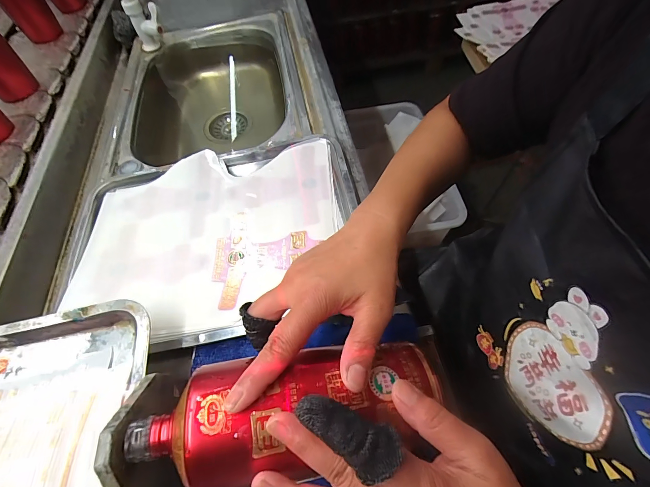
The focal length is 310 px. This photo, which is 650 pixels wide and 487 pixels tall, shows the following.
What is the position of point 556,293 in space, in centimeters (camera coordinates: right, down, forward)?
(15.7, 3.4, 21.1)

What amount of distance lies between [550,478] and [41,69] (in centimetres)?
105.8

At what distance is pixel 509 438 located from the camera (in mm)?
290

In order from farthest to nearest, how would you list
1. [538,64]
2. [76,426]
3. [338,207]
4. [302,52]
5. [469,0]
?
1. [469,0]
2. [302,52]
3. [338,207]
4. [76,426]
5. [538,64]

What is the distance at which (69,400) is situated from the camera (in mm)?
283

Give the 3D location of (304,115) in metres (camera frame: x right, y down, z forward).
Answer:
(-0.034, -0.215, 0.523)

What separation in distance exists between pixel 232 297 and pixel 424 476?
260mm

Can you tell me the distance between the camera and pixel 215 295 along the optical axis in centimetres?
36.7

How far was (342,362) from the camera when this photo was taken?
0.673 ft

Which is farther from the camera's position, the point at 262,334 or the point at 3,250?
the point at 3,250

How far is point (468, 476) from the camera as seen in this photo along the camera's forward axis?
6.84 inches

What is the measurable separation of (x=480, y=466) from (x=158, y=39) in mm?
935

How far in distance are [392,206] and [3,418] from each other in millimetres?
395

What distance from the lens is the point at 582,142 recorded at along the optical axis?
20.3cm

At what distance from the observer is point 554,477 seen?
0.826 ft

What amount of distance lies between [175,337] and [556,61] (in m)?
0.42

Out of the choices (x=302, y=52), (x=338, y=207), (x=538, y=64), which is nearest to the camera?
(x=538, y=64)

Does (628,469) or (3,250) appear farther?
(3,250)

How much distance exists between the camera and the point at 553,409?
22.8 cm

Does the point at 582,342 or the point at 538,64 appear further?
the point at 538,64

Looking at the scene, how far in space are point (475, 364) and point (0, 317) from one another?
1.827 feet

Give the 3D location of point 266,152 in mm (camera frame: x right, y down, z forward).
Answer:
(-90, -139, 478)

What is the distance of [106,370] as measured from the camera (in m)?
0.29
